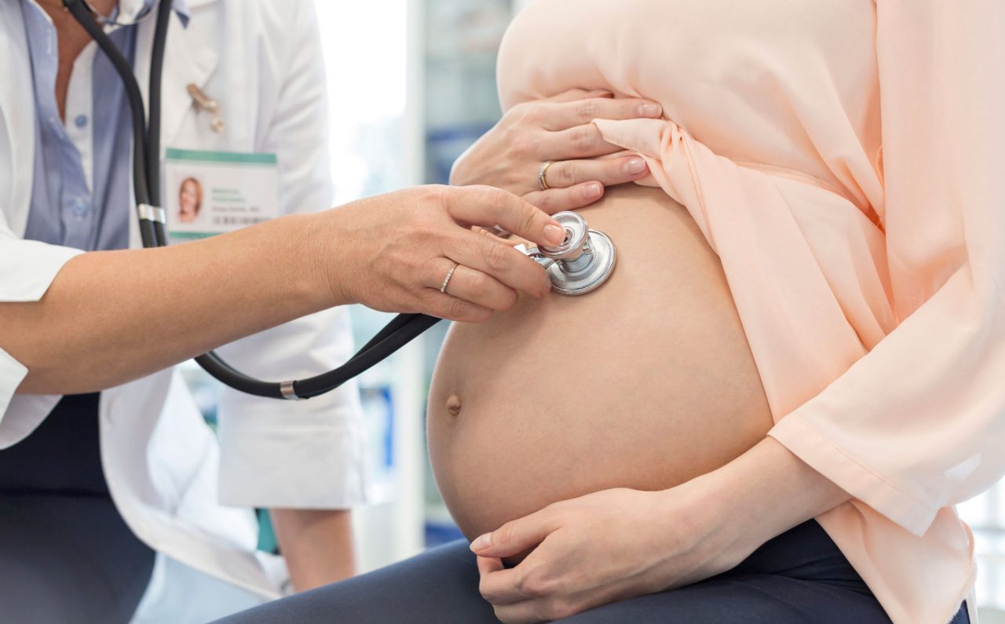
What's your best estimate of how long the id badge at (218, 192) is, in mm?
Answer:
Measured along its longest side, the id badge at (218, 192) is about 88mm.
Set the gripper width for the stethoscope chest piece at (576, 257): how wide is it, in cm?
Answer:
The breadth of the stethoscope chest piece at (576, 257) is about 3.9cm.
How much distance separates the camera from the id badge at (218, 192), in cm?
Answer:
The id badge at (218, 192) appears at a camera distance of 100.5cm.
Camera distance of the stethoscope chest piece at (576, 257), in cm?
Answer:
From where the picture was taken, the stethoscope chest piece at (576, 257) is about 72.8cm away.
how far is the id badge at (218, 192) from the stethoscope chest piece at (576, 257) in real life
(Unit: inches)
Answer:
In the real scene, the stethoscope chest piece at (576, 257) and the id badge at (218, 192) are separated by 15.0in, point to point.
